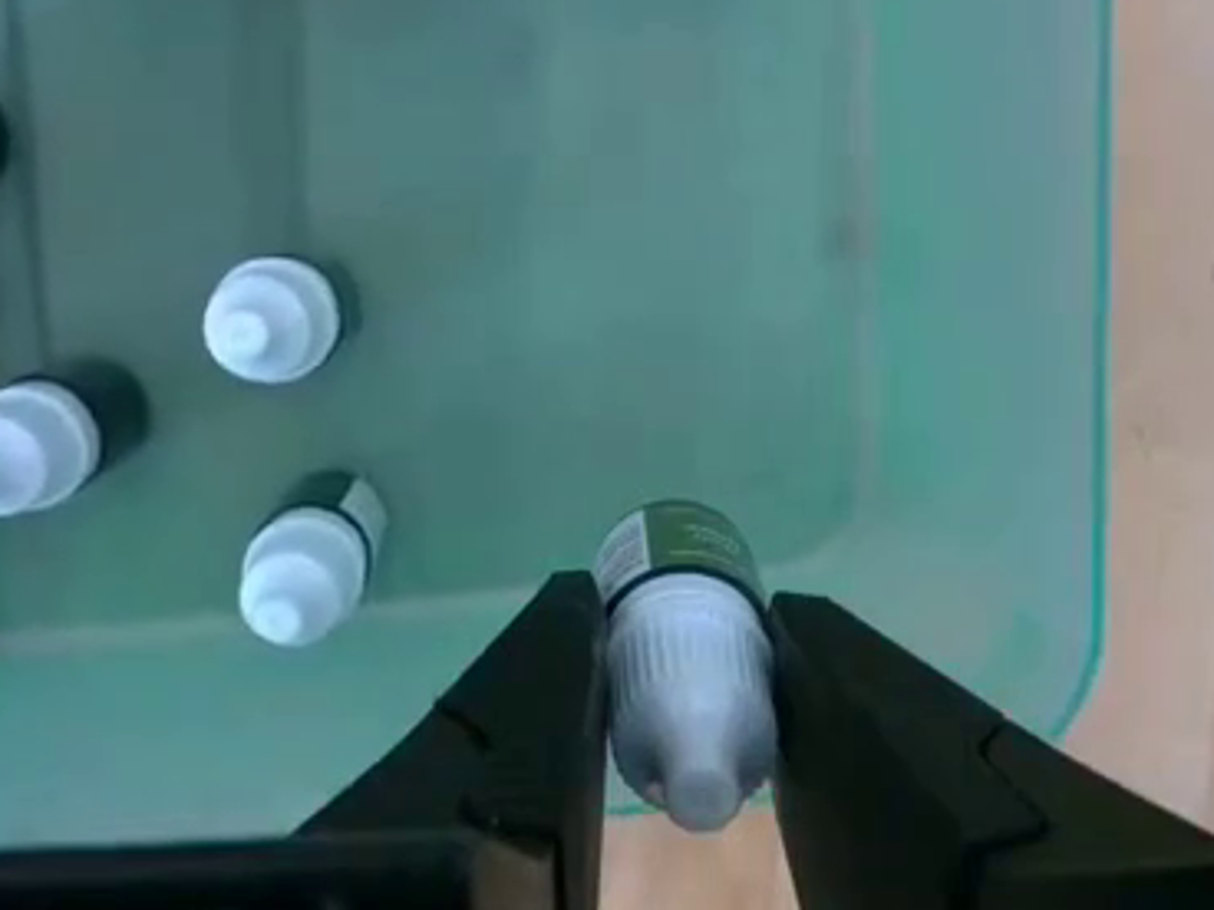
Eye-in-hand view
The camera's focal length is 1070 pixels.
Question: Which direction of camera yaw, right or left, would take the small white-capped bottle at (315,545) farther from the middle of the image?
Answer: Right.

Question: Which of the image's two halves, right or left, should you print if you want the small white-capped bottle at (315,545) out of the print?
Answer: Right.

